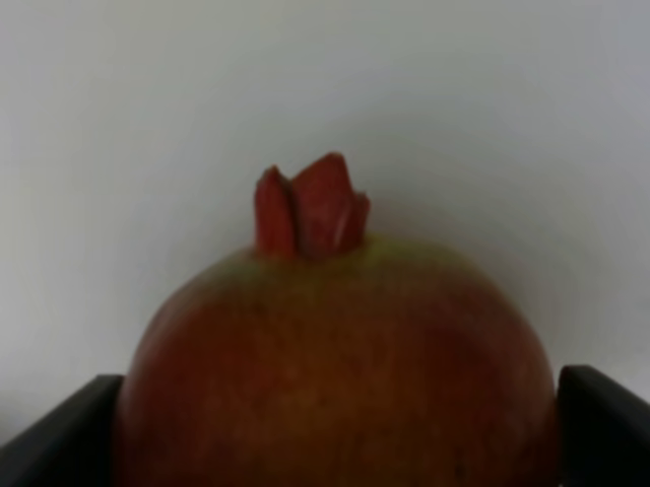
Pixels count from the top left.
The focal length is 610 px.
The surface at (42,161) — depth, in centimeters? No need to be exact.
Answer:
15 centimeters
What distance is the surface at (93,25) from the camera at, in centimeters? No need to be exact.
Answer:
15 centimeters
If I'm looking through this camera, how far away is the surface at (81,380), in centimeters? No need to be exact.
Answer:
16 centimeters
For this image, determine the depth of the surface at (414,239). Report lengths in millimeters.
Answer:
150 millimeters
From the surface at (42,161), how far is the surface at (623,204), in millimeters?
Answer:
141 millimeters
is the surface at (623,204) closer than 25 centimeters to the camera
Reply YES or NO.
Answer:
YES
